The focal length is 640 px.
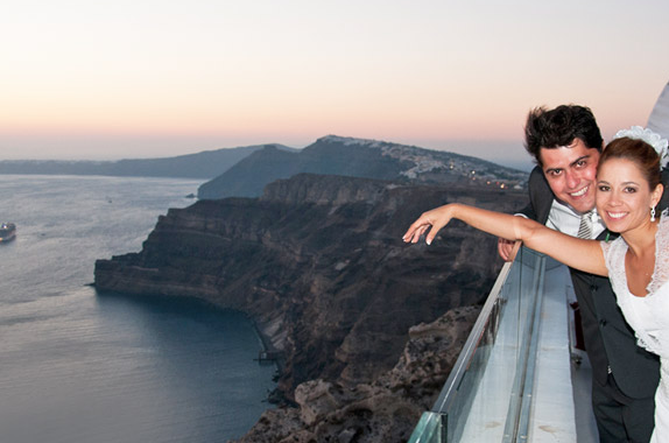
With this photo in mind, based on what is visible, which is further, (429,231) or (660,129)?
(660,129)

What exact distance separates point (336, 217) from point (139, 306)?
23.9 metres

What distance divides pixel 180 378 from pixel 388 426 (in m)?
43.3

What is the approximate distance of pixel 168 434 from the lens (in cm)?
3923

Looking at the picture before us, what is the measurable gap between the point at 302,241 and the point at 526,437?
65.6 m

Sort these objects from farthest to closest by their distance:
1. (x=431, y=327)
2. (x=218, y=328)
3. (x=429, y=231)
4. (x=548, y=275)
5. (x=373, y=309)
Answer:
(x=218, y=328), (x=373, y=309), (x=431, y=327), (x=548, y=275), (x=429, y=231)

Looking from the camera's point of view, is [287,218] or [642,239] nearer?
[642,239]

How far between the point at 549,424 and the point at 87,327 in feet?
214

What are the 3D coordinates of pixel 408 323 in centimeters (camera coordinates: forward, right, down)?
(4175, 486, 670)

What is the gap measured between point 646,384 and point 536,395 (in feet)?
4.20

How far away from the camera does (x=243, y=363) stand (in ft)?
171

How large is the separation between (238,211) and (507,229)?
7854cm

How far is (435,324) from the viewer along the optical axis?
46.6 ft

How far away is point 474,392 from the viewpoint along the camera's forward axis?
4.89 ft

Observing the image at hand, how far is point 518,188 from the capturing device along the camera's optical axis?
5976 cm

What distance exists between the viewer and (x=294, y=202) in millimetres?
78352

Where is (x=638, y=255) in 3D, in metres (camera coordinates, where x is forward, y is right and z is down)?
(1.50, 0.72, 0.08)

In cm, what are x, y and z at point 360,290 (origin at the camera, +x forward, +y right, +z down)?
(4886, 201, 532)

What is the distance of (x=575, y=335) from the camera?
12.9 ft

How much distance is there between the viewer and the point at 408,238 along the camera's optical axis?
1891 mm

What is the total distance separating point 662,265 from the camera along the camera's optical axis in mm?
1393

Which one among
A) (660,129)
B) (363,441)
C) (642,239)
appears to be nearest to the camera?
(642,239)
